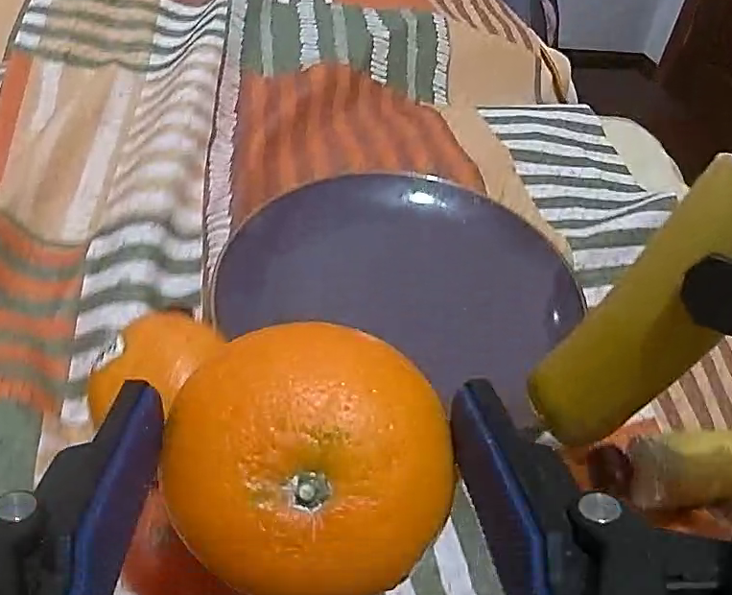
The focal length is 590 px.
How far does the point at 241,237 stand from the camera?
315 millimetres

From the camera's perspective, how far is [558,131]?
0.463m

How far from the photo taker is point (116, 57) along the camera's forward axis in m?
0.427

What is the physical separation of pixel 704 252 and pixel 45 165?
1.134 ft

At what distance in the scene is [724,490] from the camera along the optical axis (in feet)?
0.810

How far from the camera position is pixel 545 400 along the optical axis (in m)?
0.187

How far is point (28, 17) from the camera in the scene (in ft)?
1.286

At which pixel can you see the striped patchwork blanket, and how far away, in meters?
(80, 157), 0.344 meters

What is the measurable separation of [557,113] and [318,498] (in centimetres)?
46.2

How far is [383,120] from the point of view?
1.439ft

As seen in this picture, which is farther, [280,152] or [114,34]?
[114,34]

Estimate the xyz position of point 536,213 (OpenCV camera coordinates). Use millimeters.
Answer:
(117, -55, 388)

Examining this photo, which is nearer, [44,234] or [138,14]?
[44,234]

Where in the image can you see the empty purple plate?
(387, 264)

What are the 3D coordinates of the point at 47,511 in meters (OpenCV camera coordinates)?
(-0.046, 0.033, 0.074)

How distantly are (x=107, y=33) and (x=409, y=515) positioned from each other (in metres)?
0.473

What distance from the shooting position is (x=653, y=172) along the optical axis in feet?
1.576

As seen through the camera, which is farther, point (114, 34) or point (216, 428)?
point (114, 34)

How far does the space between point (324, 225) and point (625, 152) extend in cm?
31.1
